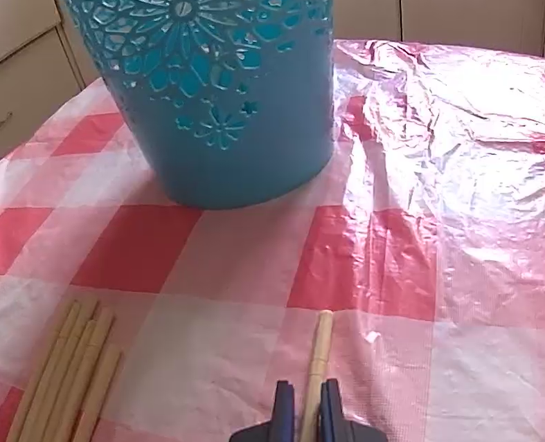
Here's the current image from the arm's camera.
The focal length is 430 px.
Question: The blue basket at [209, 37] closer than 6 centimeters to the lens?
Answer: No.

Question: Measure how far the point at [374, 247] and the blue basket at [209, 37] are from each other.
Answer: Around 10.4 centimeters.

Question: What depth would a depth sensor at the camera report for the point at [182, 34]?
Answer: Around 14.3 centimeters.

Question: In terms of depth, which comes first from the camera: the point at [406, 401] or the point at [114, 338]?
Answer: The point at [406, 401].

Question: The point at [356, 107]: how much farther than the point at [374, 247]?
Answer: Around 8.8 centimeters.

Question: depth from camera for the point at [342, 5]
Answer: Around 99.4 centimeters.

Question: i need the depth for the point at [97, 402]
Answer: Around 13.6 centimeters.

